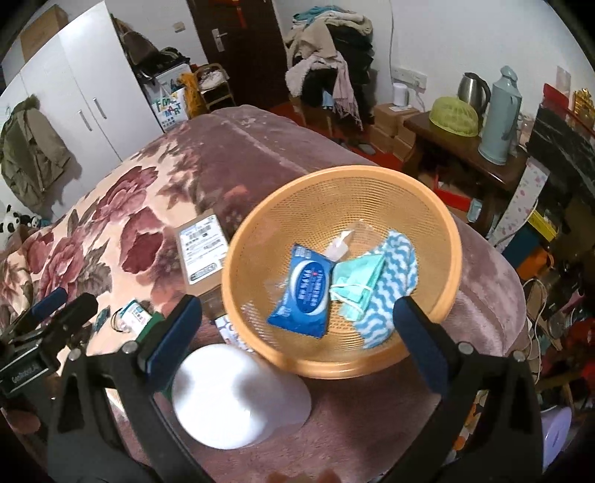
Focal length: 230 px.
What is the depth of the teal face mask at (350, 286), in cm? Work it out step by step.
Physical size ≈ 8.4 cm
Edges: (339, 314), (364, 255)
Size in the image = √((364 − 339)² + (314 − 255)²) = 64 px
Distance from the camera = focal length × physical size ÷ size in the image = 230 × 8.4 ÷ 64 = 30.2 cm
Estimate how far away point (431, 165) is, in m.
1.04
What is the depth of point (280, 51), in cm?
186.8
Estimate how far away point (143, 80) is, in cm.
106.9
